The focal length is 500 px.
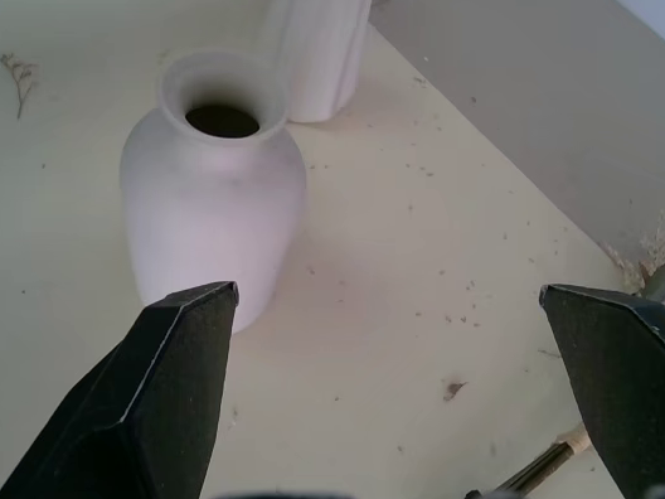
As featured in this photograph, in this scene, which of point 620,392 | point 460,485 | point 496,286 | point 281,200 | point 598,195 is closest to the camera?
point 620,392

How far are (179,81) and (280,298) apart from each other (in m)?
0.147

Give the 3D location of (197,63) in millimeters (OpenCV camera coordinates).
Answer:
(-49, -67, 181)

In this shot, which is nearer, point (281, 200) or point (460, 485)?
point (281, 200)

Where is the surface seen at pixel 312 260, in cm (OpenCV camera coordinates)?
(-1.2, 0.6, 31.3)

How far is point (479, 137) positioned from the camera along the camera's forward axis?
42.4 cm

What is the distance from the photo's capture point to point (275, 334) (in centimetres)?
28.1

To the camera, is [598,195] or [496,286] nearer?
[496,286]

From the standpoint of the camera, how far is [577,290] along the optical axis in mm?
94

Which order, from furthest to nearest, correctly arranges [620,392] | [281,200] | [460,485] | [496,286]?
[496,286]
[460,485]
[281,200]
[620,392]

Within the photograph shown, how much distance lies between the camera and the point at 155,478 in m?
0.065

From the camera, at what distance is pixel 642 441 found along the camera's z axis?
72 mm

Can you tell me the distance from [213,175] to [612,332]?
13.2cm

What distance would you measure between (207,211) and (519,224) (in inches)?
10.94

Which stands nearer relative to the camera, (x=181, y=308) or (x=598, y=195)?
(x=181, y=308)

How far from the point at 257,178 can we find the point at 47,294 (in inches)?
5.86

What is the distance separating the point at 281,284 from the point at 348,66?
0.158m

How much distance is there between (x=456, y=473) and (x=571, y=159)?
1.007 ft

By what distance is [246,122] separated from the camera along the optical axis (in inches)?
7.65

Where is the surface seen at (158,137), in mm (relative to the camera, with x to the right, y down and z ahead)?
(-62, -40, 181)

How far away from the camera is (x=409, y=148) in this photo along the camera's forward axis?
15.47 inches

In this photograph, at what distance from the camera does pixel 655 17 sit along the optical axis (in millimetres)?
602

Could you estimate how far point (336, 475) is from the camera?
0.826ft
